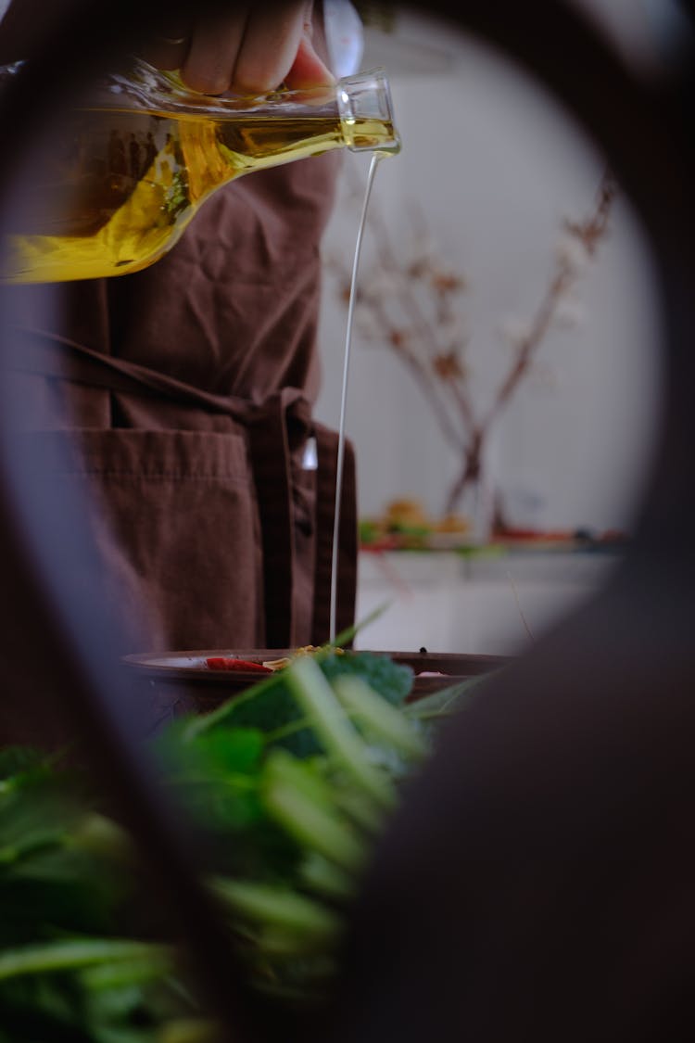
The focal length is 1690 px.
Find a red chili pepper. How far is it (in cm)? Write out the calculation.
Pixel: (235, 665)
Edge pixels: (206, 660), (271, 669)
Span in pixels = sqrt((271 - 206)^2 + (669 - 660)^2) = 66 px
True span: about 2.8 cm
Distance from the camera = focal length * true span / span in pixels = 1690 * 2.8 / 66 = 71.7 cm
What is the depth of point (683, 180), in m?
0.595
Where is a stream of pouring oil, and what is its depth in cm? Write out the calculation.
Pixel: (346, 369)
Edge pixels: (334, 641), (375, 152)
Span in pixels = sqrt((375 - 334)^2 + (641 - 152)^2) = 491 px
True span: about 23.4 cm
Distance from the camera = focal length * true span / span in pixels = 1690 * 23.4 / 491 = 80.5 cm
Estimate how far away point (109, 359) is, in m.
0.967
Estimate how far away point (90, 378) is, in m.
0.967
